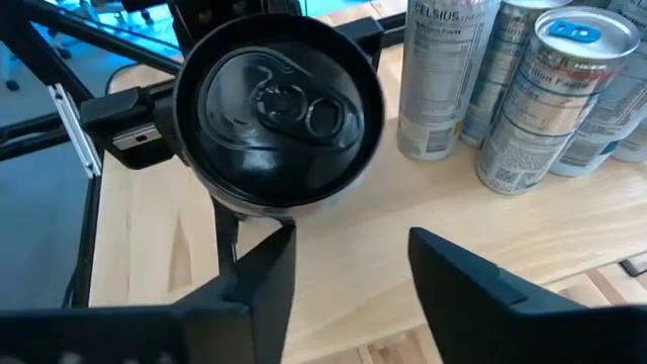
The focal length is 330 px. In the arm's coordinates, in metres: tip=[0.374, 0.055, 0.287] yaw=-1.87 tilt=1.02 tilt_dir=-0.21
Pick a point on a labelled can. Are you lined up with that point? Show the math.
Labelled can: pixel (513, 18)
Spot straight below the gripper: (374, 339)
Error right in the image ≈ 0.105 m
Error up in the image ≈ 0.160 m
Image right, in the arm's axes = (cos(yaw), sin(yaw)) = (cos(-1.87), sin(-1.87)) = (-0.295, -0.956)
Image up, in the arm's axes = (-sin(yaw), cos(yaw)) = (0.956, -0.295)
Move = error right * image right + error up * image up = 0.105 * (-0.295, -0.956) + 0.160 * (0.956, -0.295) = (0.122, -0.148) m
New position = tip + move = (0.374, 0.055) + (0.122, -0.148) = (0.496, -0.093) m
Distance to move = sqrt(0.122^2 + (-0.148)^2) = 0.192 m
Lined up (within 0.02 m)? 0.192 >= 0.02, so no
